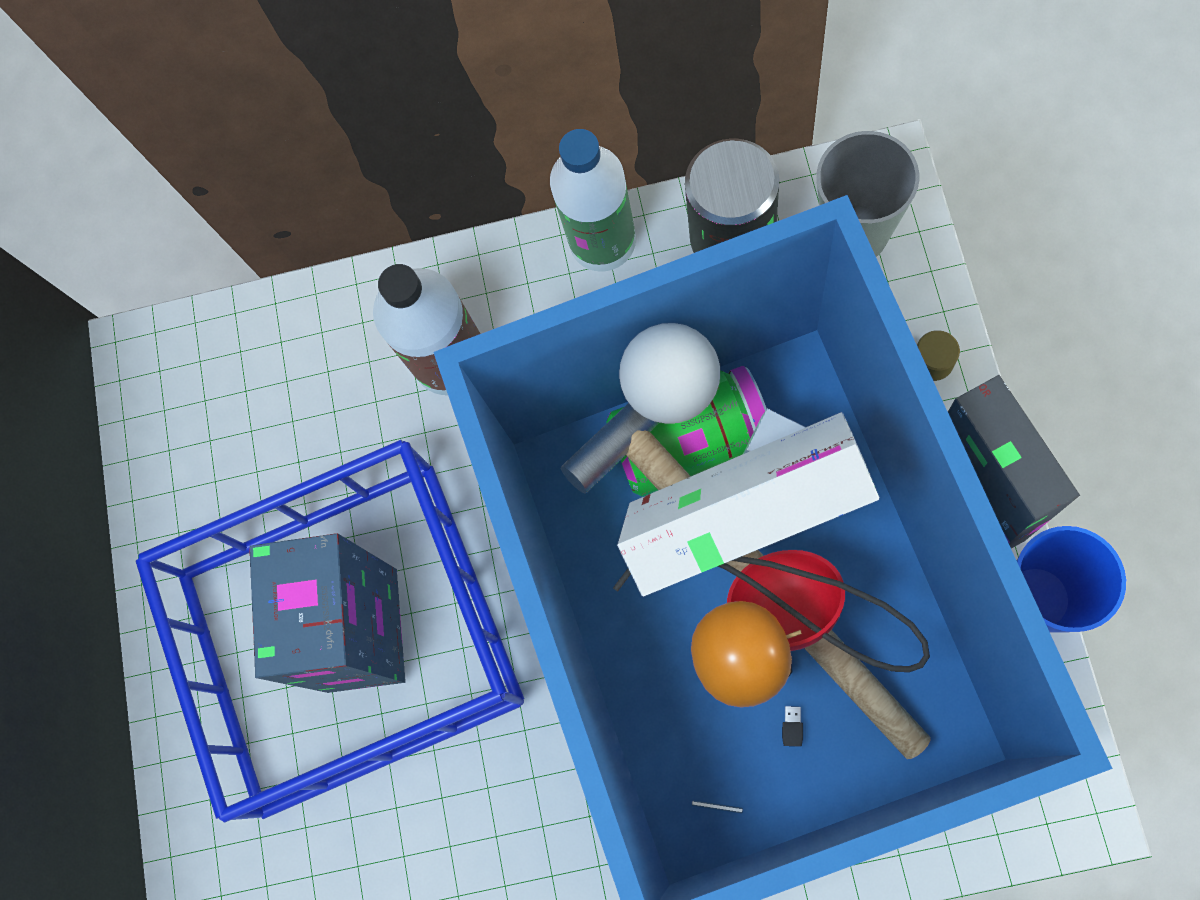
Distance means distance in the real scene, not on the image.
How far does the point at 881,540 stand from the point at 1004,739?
0.580ft

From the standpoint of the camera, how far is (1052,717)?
770mm

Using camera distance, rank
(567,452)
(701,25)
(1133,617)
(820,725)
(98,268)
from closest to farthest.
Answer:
(820,725), (567,452), (701,25), (1133,617), (98,268)

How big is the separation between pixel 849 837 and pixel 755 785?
0.20m

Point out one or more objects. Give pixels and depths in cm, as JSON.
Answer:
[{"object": "cylinder", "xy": [939, 353], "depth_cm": 100.5}, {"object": "cup", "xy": [1073, 578], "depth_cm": 95.2}]

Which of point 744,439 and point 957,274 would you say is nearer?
point 744,439

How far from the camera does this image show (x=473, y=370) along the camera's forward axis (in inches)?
34.14

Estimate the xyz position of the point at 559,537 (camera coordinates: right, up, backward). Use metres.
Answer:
(-0.033, -0.072, -1.028)

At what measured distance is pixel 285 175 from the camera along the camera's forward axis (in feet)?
4.99

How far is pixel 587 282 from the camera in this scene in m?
1.09

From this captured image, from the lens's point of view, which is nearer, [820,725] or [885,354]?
[885,354]

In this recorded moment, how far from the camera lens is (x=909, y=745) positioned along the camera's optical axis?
933 mm

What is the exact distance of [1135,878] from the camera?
4.961 ft

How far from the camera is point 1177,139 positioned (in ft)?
5.72

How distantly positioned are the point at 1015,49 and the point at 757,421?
1113 millimetres

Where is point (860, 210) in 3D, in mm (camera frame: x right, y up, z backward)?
(224, 206, -1071)

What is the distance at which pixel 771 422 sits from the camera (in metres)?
0.93

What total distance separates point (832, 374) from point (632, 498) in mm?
196
